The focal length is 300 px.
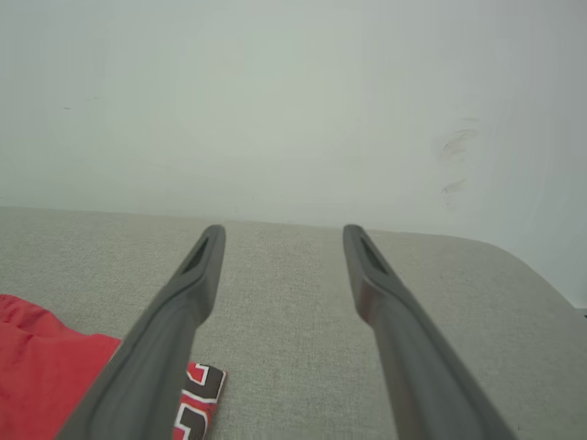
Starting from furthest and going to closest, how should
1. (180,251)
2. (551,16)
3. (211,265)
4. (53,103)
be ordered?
(53,103) → (551,16) → (180,251) → (211,265)

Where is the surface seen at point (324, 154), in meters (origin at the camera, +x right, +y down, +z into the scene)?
(0.066, -0.140, 0.639)

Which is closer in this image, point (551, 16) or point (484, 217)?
point (551, 16)

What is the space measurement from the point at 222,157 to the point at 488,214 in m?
0.602

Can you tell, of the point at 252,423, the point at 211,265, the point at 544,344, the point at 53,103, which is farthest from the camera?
the point at 53,103

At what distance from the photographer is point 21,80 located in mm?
605

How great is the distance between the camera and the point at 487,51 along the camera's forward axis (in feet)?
1.772

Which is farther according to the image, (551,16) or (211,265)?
(551,16)

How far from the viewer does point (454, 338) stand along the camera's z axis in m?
0.288

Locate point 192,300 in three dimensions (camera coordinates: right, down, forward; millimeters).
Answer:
(-27, 21, 78)

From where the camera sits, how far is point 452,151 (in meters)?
0.622

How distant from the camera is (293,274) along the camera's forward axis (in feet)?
1.185

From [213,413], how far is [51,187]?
0.780m

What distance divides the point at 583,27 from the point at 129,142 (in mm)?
904

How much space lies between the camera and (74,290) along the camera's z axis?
31.1 cm

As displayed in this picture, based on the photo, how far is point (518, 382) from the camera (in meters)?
0.252

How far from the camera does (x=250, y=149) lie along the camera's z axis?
2.111 ft

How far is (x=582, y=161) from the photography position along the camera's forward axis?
0.612 m

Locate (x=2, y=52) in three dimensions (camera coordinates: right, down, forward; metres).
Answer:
(-0.620, -0.358, 0.582)

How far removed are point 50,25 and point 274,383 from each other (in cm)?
77.4

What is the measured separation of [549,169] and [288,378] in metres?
0.698

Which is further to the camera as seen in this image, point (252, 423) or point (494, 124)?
point (494, 124)

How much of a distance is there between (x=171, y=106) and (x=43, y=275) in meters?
0.417
